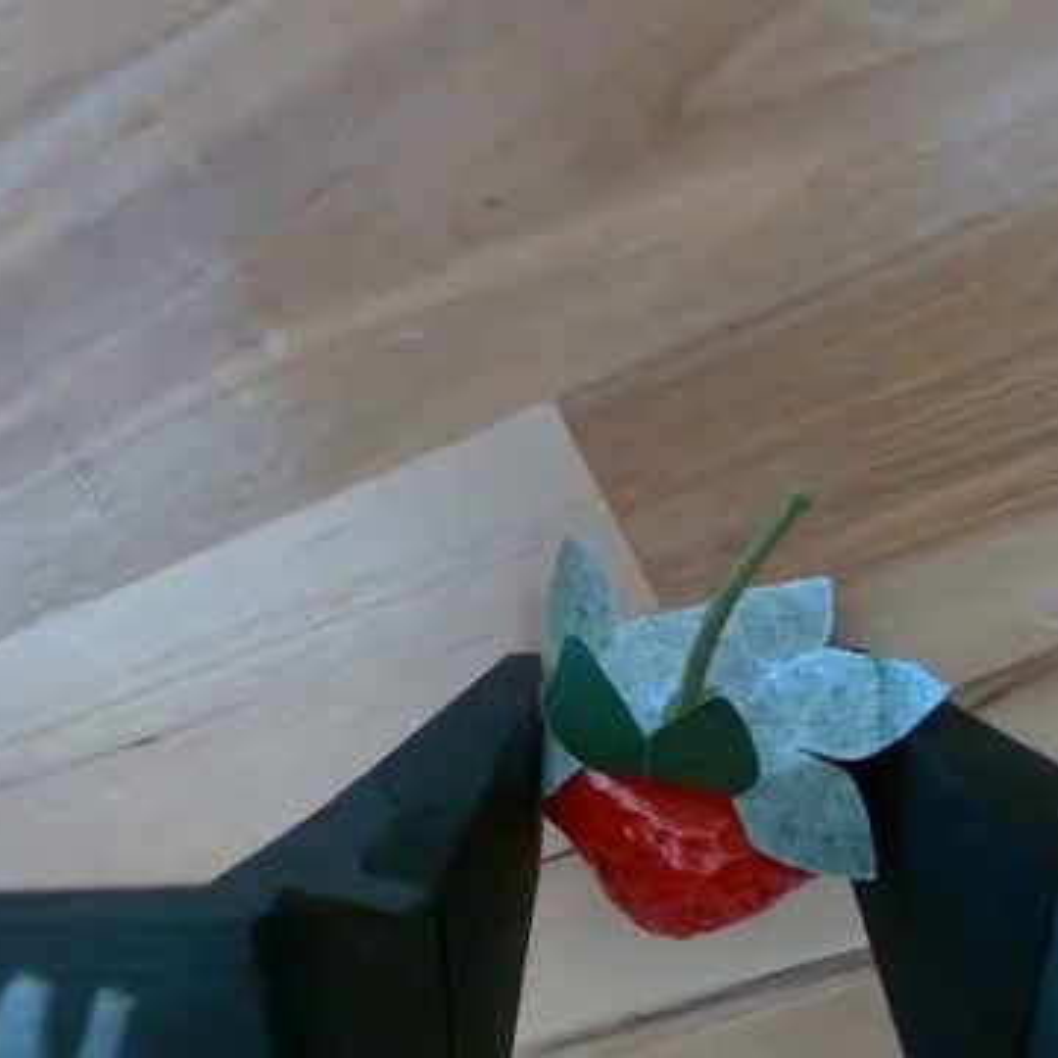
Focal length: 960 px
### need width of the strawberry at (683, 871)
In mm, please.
around 21mm

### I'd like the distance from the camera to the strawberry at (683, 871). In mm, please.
around 90mm

